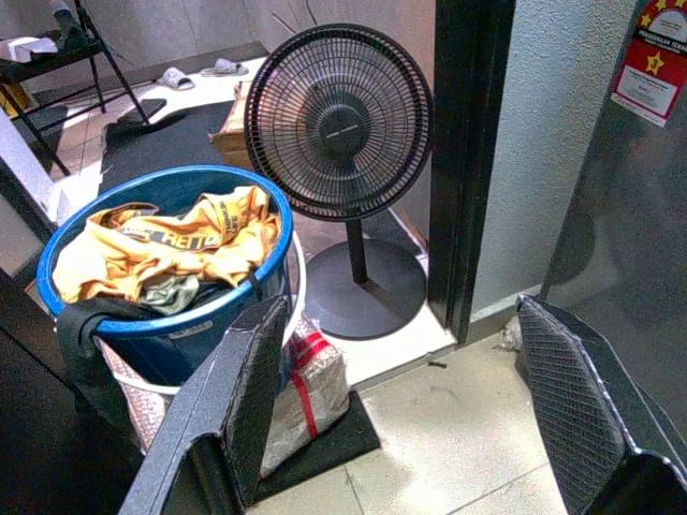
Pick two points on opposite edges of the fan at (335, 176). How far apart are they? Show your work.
Physical size ≈ 61.3 cm
Opposite edges: (330, 333), (341, 24)
Apparent size = sqrt((341 - 330)^2 + (333 - 24)^2) = 309 px
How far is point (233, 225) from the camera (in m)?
0.545
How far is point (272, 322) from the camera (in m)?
0.097
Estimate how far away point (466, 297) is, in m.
0.852
